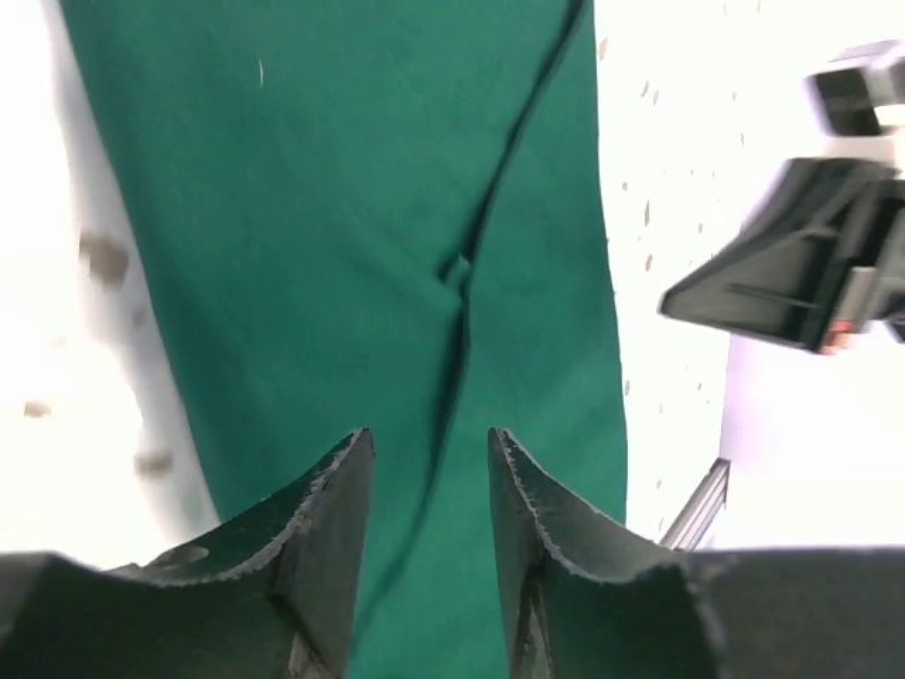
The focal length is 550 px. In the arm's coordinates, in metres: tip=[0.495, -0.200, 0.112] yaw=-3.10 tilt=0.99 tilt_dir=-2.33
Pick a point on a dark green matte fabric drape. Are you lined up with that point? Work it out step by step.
Dark green matte fabric drape: pixel (365, 215)
Where the gripper would land, going straight down: (285, 380)
Gap right in the picture ≈ 0.053 m
Gap up in the picture ≈ 0.058 m
Picture right, in the arm's axes = (cos(yaw), sin(yaw)) = (cos(-3.10), sin(-3.10)) = (-0.999, -0.042)
Picture up, in the arm's axes = (-sin(yaw), cos(yaw)) = (0.042, -0.999)
Move = gap right × picture right + gap up × picture up = 0.053 × (-0.999, -0.042) + 0.058 × (0.042, -0.999) = (-0.051, -0.060) m
Target = tip + move = (0.495, -0.200) + (-0.051, -0.060) = (0.444, -0.260) m
Length of the move = √((-0.051)² + (-0.060)²) = 0.079 m
Lined up (within 0.02 m)? 0.079 ≥ 0.02, so no
